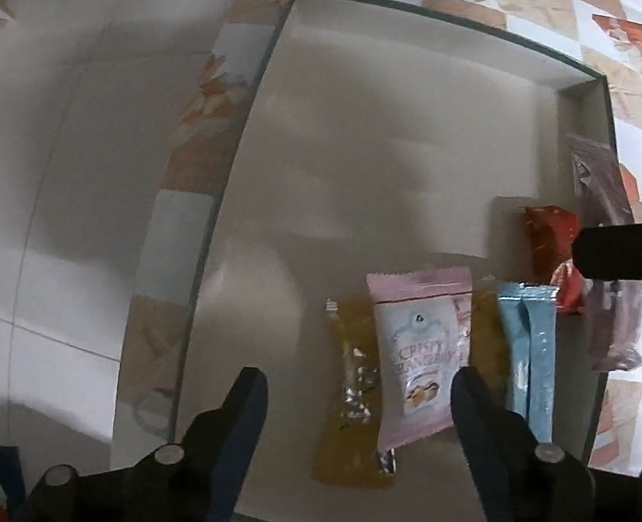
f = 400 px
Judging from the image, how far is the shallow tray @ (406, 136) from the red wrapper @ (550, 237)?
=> 100 mm.
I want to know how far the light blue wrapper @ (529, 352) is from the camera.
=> 170 mm.
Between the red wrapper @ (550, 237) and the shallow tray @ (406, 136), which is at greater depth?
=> The shallow tray.
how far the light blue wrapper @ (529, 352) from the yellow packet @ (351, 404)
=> 90 mm.
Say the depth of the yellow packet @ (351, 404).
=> 181 mm.
